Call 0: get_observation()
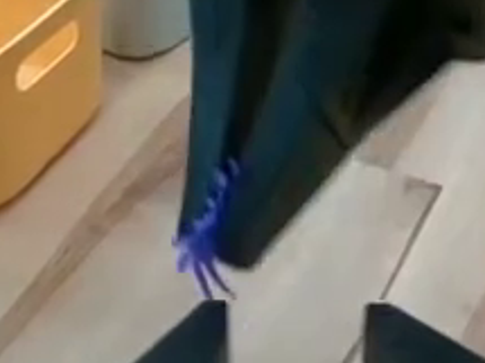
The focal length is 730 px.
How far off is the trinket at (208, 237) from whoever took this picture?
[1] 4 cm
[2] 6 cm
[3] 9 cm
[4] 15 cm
4
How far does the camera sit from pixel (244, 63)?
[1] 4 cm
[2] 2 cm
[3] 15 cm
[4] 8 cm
3
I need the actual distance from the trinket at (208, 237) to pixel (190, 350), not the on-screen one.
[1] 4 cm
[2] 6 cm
2
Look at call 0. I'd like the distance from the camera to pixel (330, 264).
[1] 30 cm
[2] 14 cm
1
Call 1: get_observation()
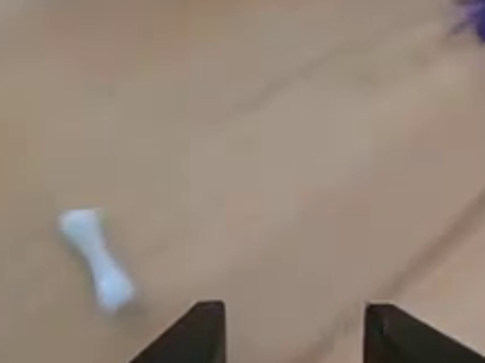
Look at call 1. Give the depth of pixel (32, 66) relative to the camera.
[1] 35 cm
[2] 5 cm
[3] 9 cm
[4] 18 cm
4
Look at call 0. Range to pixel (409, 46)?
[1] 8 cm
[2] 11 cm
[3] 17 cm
3
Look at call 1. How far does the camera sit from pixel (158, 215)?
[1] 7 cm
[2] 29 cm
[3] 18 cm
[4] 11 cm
3
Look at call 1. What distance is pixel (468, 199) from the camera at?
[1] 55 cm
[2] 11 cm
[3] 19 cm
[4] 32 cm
3
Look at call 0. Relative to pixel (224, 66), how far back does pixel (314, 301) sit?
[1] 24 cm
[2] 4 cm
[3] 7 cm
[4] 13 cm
4
